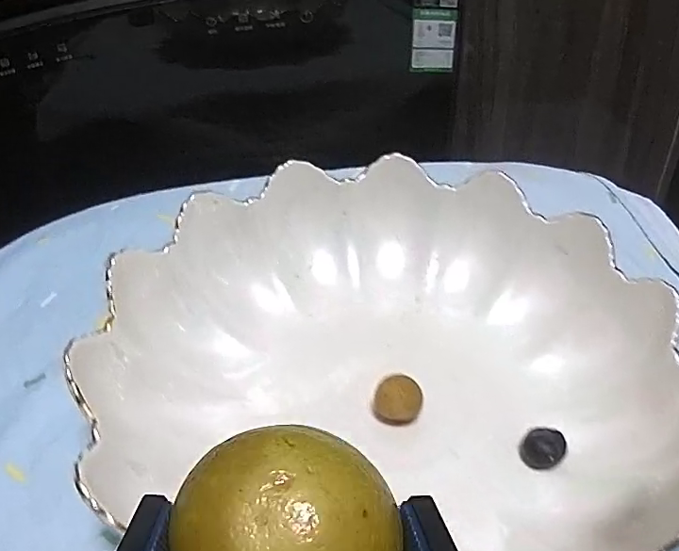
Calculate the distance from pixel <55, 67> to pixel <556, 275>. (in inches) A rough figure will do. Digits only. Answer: 17
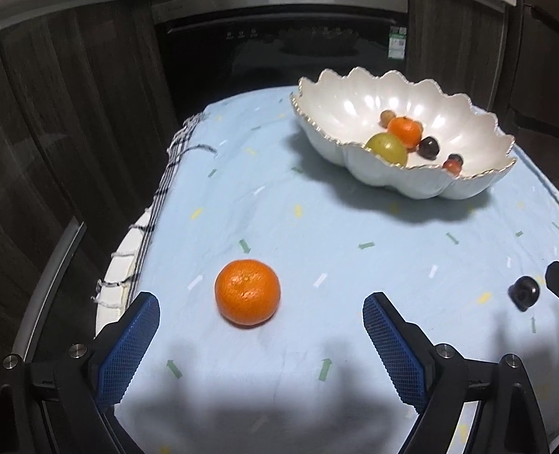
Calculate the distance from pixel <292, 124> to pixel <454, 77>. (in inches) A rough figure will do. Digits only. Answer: 21
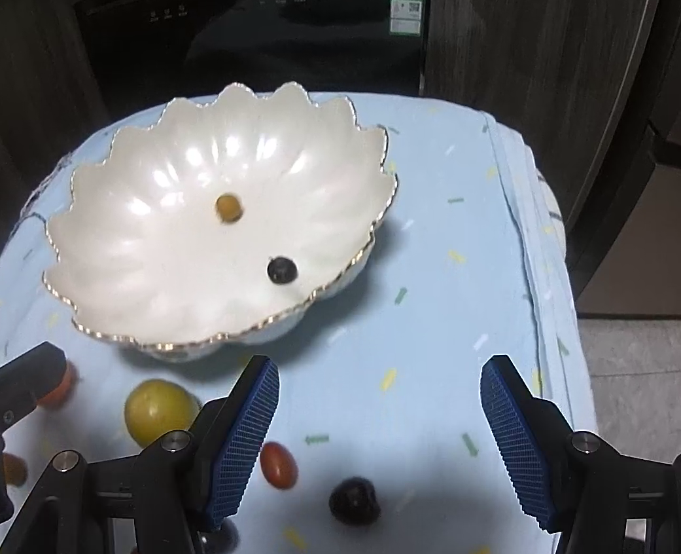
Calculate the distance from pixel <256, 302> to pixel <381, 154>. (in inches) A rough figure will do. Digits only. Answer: 6
